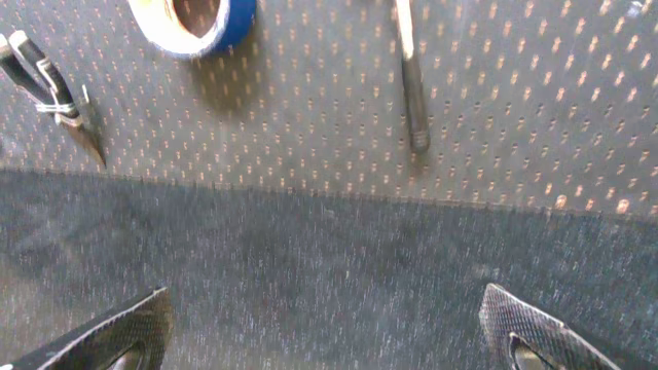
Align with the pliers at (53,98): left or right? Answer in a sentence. With respect to the fingers, the pliers at (53,98) is located on the left.
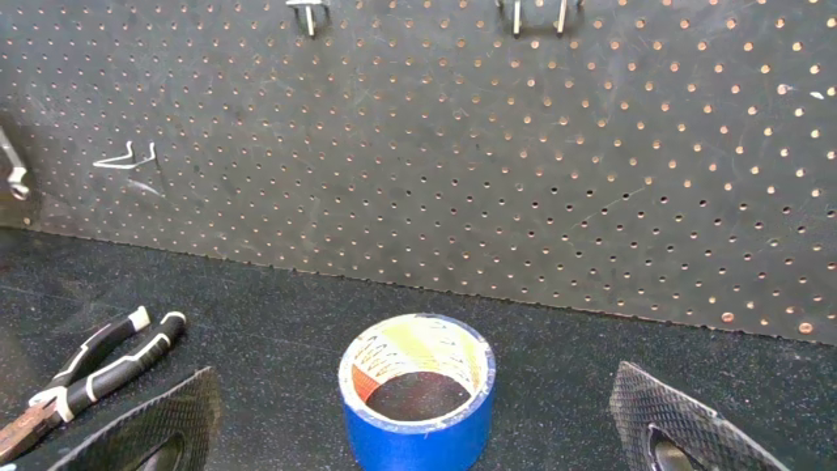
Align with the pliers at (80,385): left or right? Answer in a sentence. With respect to the fingers, the pliers at (80,385) is located on the left.
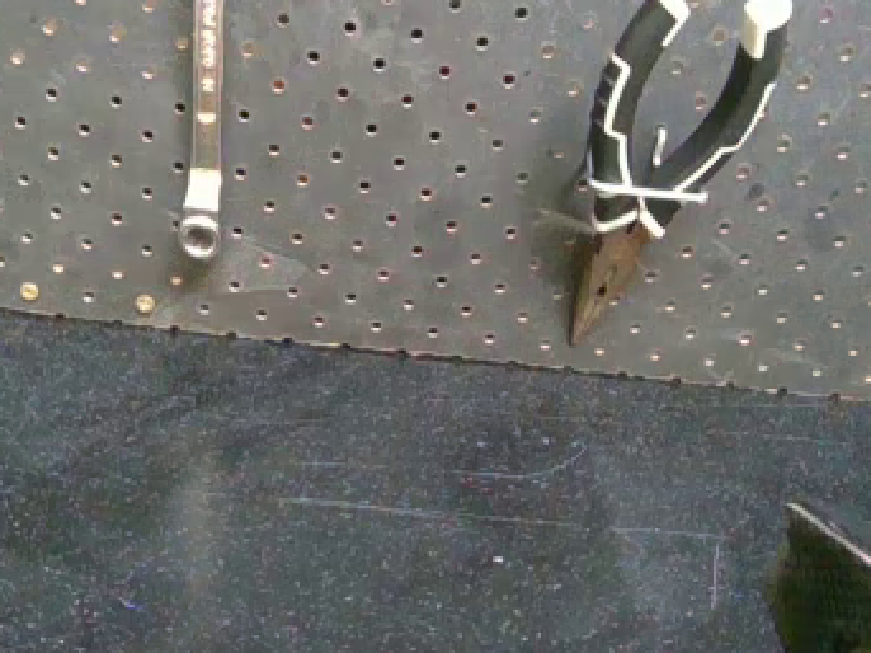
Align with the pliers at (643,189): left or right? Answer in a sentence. With respect to the fingers, the pliers at (643,189) is located on the right.
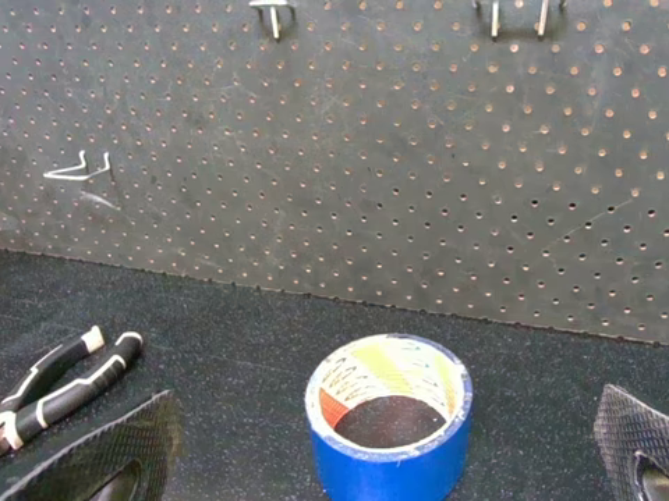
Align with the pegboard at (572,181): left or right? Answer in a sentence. With respect to the fingers, the pegboard at (572,181) is located on the right.
